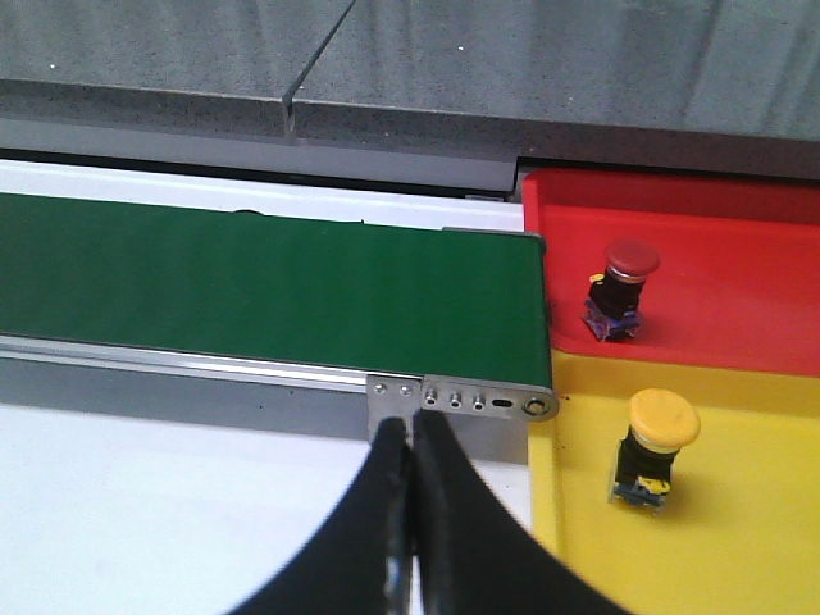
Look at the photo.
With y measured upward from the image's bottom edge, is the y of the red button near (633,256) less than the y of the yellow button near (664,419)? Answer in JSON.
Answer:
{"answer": "no"}
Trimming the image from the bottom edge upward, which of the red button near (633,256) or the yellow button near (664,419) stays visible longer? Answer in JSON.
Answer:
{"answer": "the red button"}
